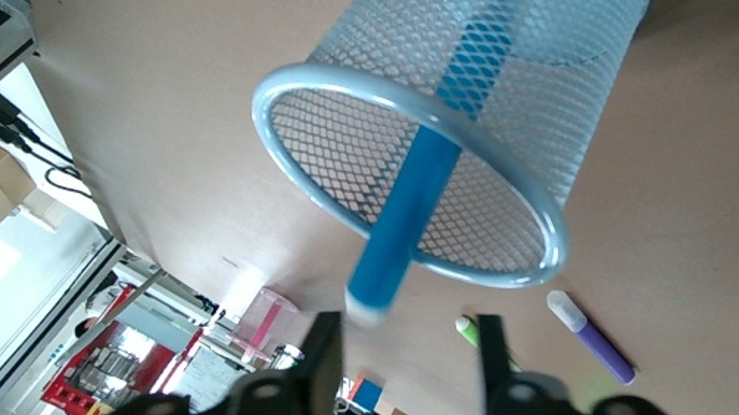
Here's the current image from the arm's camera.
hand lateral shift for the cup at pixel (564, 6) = 38 mm right.
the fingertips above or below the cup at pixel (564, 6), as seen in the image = Below.
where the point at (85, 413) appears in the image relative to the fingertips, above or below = Below.
